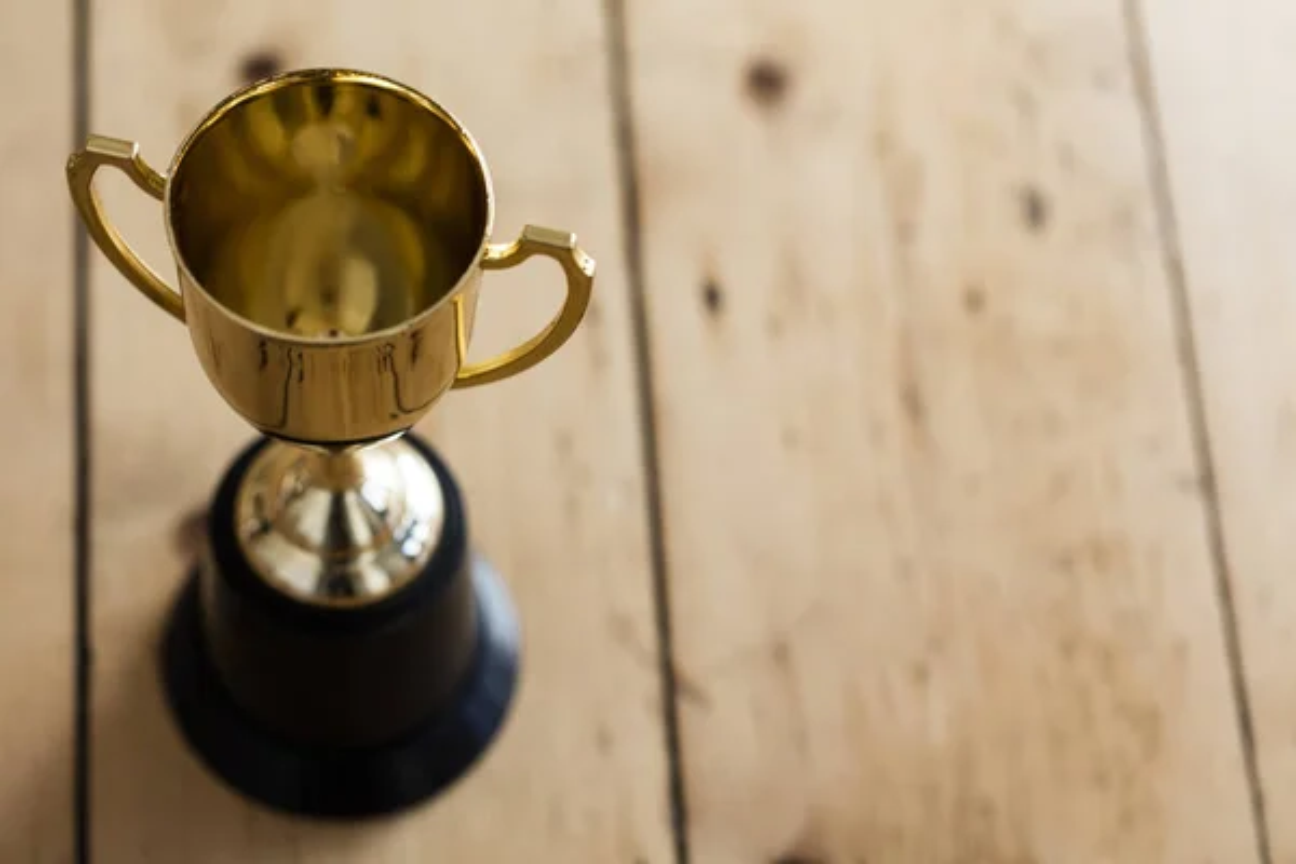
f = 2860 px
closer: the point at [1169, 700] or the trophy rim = the trophy rim
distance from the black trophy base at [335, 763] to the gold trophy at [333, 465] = 79mm
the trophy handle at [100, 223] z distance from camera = 454mm
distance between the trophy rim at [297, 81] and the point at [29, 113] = 177mm
